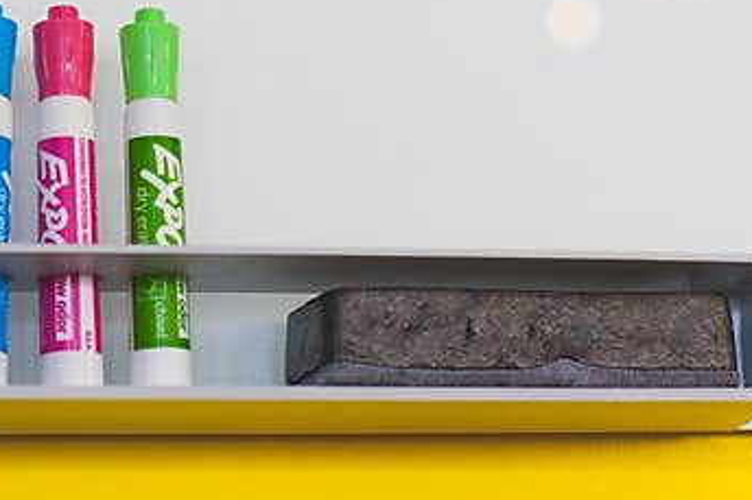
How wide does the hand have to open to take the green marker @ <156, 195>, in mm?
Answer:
It measures about 18mm.
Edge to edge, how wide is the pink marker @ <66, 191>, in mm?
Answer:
About 17mm.
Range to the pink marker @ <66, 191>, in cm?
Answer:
It's about 100.2cm away.
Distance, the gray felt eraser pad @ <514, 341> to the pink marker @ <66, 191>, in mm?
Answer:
Estimated: 150mm.
